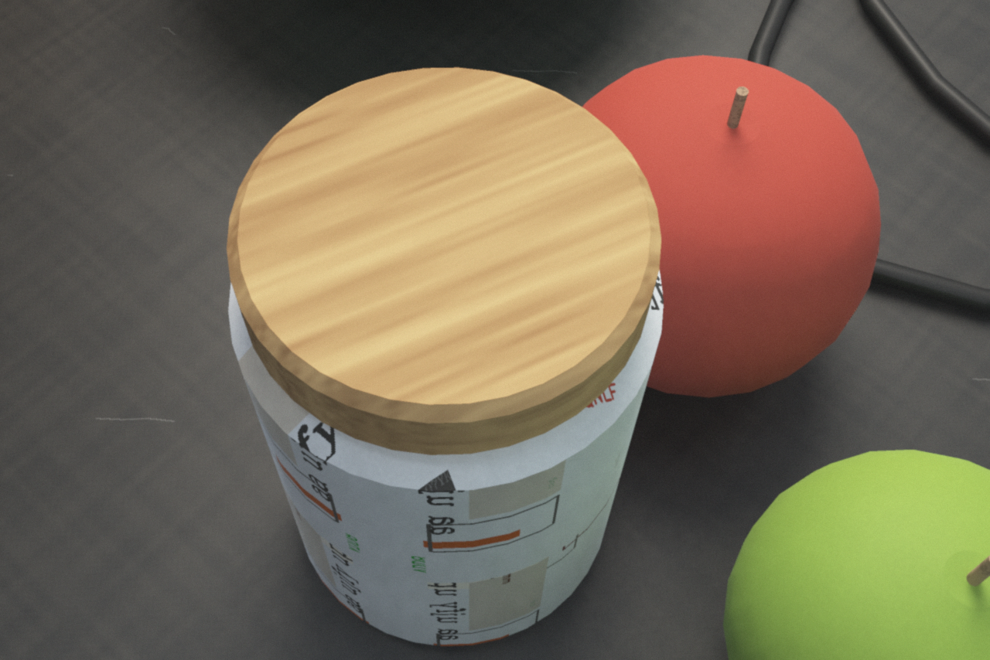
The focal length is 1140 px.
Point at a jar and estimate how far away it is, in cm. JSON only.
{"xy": [447, 341], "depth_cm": 16.8}
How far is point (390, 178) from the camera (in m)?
0.18
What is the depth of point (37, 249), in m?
0.31
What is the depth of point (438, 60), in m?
0.35
